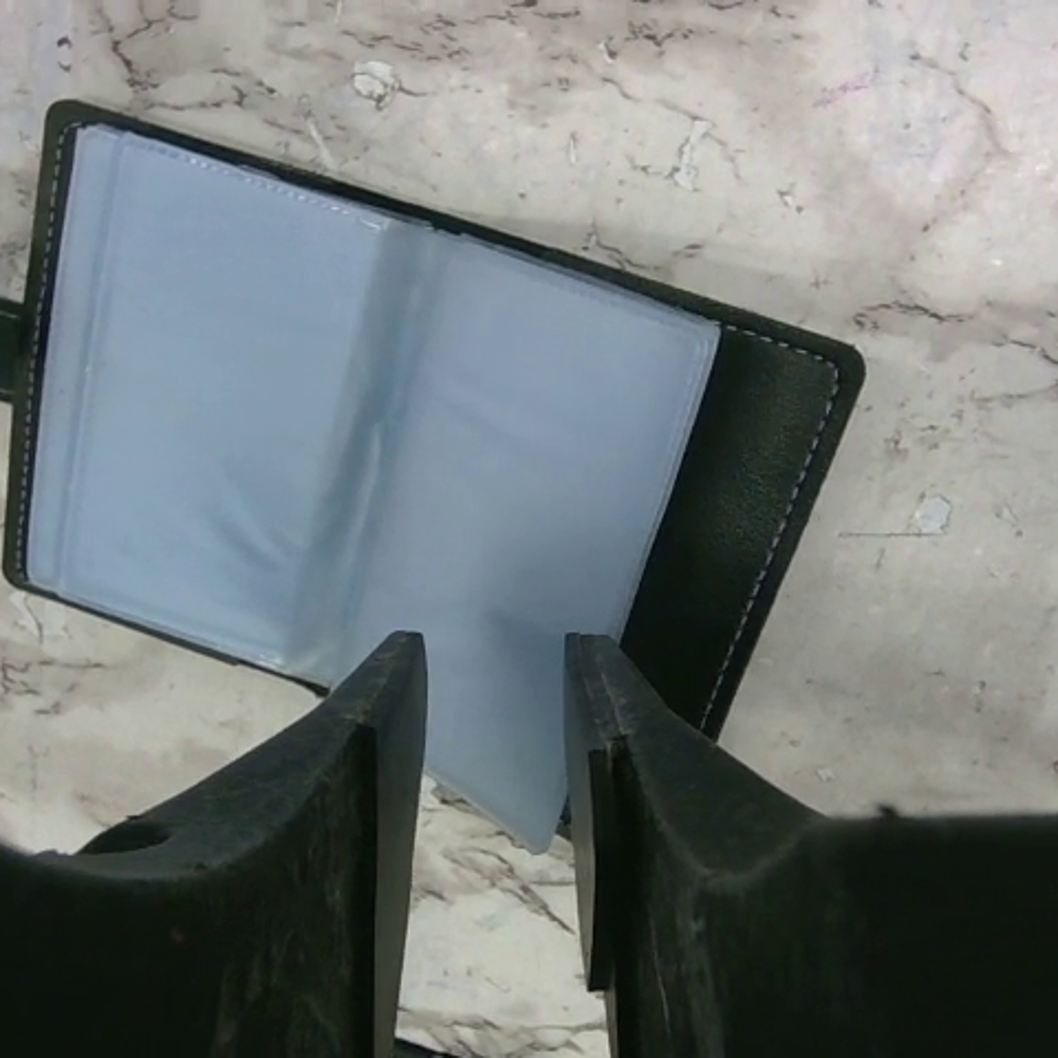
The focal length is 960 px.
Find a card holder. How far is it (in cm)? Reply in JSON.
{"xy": [380, 424], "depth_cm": 18.3}
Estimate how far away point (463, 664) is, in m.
0.180
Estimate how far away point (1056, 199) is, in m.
0.160
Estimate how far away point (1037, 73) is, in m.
0.155
